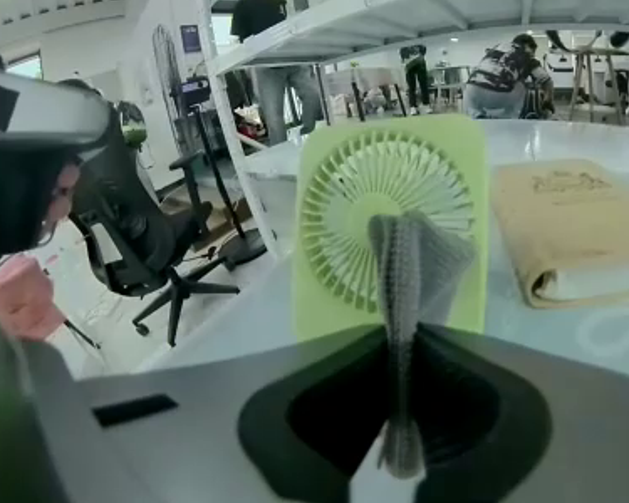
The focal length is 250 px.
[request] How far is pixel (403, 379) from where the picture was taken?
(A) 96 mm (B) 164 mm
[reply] (A)
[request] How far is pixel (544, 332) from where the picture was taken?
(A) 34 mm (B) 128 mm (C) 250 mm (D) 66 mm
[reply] (B)
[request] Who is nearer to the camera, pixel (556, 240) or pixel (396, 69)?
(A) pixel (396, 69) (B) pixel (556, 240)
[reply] (B)
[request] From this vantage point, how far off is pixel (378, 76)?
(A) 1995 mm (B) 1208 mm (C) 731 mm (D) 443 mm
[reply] (A)
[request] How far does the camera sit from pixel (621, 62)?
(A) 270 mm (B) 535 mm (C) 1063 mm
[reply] (C)
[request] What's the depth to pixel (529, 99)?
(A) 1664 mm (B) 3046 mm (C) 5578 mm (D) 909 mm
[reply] (A)
